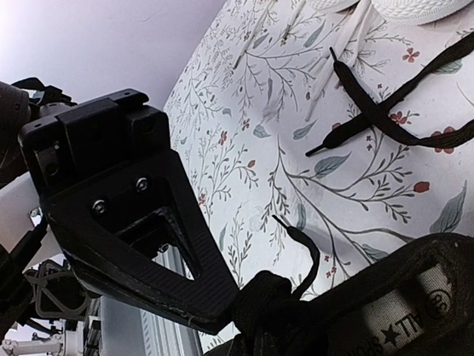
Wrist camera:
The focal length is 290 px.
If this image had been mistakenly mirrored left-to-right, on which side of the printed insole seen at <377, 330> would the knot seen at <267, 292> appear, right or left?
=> Right.
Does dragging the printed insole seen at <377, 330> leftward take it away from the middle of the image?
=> No.
